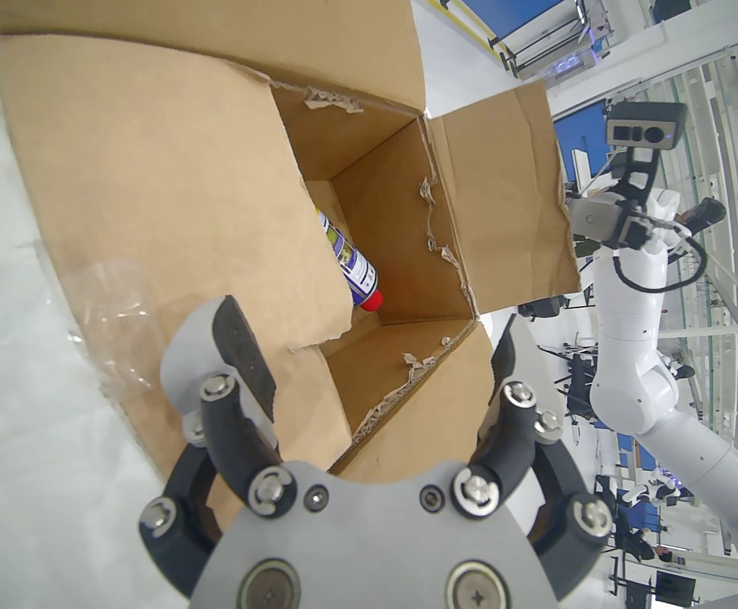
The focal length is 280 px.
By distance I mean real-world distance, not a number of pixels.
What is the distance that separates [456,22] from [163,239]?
12.781 feet

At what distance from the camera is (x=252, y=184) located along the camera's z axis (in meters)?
0.142

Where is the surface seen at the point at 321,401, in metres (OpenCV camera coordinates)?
(-0.031, 0.056, 0.158)

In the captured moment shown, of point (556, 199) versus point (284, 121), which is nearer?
point (284, 121)

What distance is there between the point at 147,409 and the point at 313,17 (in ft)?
0.804

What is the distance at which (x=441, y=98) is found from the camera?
2159 mm

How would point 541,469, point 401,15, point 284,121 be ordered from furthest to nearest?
point 401,15 → point 284,121 → point 541,469

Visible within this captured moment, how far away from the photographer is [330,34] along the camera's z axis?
0.180 meters

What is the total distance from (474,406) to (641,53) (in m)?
6.847

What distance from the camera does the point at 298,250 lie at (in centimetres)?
15.7

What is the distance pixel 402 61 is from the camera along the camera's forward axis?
0.241 m

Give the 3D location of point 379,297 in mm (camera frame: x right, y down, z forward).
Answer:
(6, -11, 379)

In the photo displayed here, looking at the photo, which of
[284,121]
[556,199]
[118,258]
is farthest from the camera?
[556,199]

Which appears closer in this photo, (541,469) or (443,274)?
(541,469)

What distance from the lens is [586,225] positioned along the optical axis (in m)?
0.297

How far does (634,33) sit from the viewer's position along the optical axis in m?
3.741

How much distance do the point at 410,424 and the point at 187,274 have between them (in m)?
0.180

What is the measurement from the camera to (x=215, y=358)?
7.9 cm

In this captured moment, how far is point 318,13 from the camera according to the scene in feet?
0.563

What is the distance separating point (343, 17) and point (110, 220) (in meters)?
0.213

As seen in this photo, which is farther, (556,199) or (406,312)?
(406,312)

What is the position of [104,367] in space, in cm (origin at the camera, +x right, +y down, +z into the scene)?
(-10.0, 2.3, 9.6)

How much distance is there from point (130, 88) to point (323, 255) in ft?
0.372
